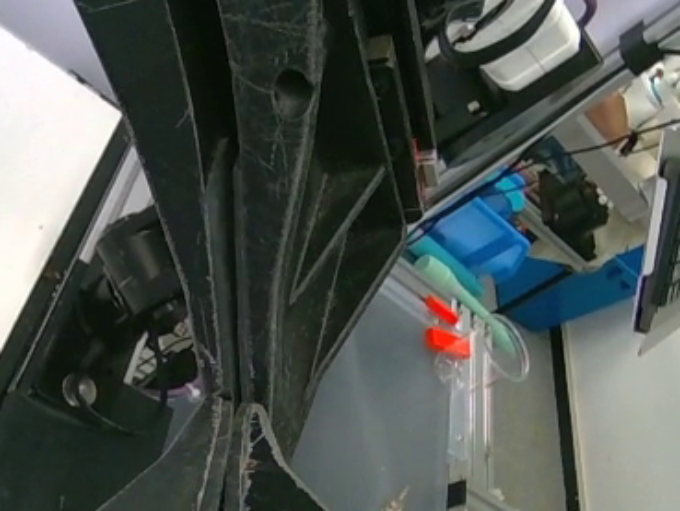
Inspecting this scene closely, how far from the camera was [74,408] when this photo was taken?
1.859 ft

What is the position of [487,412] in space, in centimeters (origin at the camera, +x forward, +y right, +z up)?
(97.2, 19.4, -20.9)

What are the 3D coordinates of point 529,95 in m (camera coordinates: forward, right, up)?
(0.507, 0.124, 0.104)

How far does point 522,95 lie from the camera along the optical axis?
1.661 ft

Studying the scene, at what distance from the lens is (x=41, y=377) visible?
1.832 feet

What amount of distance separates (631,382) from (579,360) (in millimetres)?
249

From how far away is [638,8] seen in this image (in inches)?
26.93

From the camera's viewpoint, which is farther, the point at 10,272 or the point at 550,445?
the point at 550,445

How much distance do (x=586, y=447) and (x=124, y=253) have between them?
2.395m

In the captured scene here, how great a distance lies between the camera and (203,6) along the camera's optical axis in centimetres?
15.4

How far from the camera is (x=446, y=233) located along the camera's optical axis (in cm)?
111.3

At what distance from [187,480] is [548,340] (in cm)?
299.5

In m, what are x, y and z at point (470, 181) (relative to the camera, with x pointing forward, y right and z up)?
(0.803, 0.137, 0.076)

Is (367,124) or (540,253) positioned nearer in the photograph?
(367,124)

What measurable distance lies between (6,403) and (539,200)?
1139mm

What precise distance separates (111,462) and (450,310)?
577mm

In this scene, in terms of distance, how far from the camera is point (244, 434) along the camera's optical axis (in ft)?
0.383

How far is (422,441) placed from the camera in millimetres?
867

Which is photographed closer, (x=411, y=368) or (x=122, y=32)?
(x=122, y=32)

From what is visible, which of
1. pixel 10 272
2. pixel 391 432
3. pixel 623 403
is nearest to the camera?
pixel 10 272

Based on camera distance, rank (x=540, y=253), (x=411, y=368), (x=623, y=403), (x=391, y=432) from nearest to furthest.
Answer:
(x=391, y=432)
(x=411, y=368)
(x=540, y=253)
(x=623, y=403)

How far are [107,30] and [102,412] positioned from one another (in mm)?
486

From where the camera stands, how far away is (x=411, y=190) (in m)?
0.197
